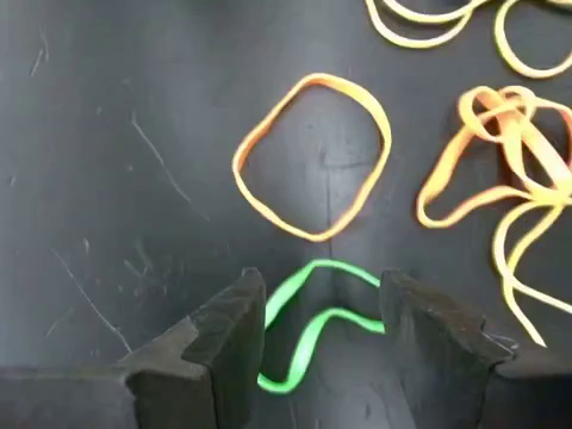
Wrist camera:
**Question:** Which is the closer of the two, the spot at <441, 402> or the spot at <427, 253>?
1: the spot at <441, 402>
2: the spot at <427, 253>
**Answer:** 1

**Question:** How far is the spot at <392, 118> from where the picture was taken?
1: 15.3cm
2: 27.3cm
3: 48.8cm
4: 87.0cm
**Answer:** 1

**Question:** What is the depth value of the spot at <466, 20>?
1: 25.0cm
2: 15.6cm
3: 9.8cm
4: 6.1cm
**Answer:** 2

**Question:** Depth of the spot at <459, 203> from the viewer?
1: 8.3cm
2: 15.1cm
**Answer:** 2

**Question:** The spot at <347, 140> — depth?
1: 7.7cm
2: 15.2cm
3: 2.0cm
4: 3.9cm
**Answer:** 2

